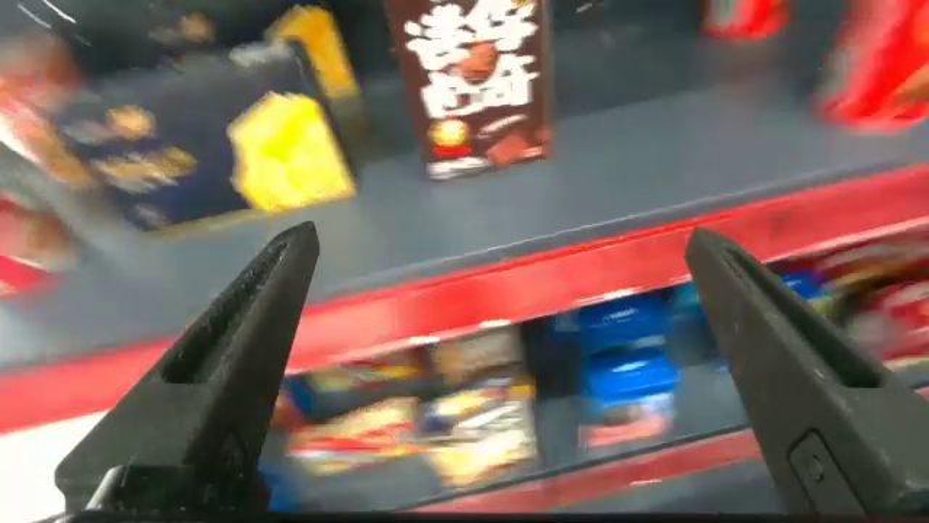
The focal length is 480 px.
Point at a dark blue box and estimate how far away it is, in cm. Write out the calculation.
Position in the image: (203, 153)
Endpoints: (80, 161), (330, 116)
Size in the image = sqrt((330 - 80)**2 + (161 - 116)**2) = 254 px
Physical size ~ 16.0 cm
Distance from the camera = focal length * physical size / size in the image = 480 * 16.0 / 254 = 30.2 cm
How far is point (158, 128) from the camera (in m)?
0.290
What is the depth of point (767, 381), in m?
0.091
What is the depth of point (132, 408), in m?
0.073
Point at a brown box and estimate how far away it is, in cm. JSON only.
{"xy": [472, 80], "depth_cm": 29.2}
